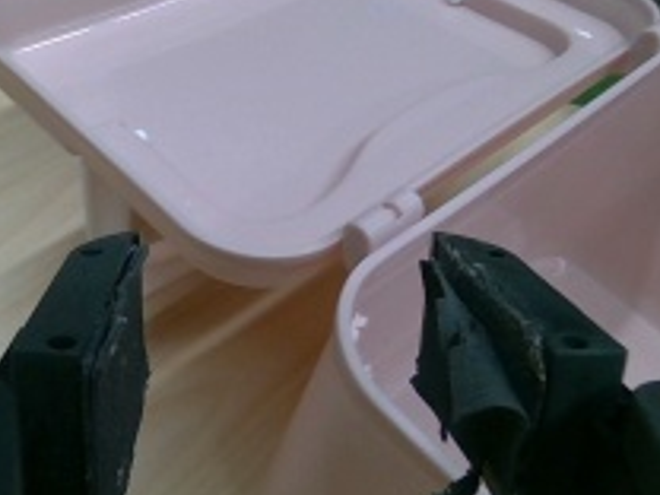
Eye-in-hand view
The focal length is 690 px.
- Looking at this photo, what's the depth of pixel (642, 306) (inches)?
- 13.3 inches.
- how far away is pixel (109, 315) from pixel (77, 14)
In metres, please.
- 0.201 metres.
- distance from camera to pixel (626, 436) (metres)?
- 0.077 metres.
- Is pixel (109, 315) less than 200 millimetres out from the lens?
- Yes.
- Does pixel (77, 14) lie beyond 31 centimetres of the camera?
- No.
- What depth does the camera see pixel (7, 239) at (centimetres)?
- 28.1 centimetres.
